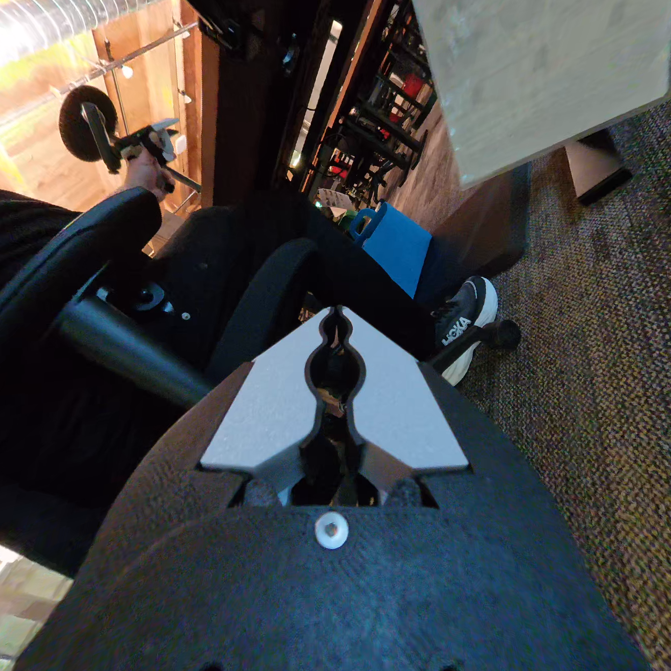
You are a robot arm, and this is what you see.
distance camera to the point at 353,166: 283.1 centimetres.
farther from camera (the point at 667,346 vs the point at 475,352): The point at 475,352.
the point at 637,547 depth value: 30.2 centimetres.
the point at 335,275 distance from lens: 54.2 centimetres.
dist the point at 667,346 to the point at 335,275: 47.8 centimetres.
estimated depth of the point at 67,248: 26.2 centimetres.
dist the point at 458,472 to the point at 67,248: 36.0 centimetres.
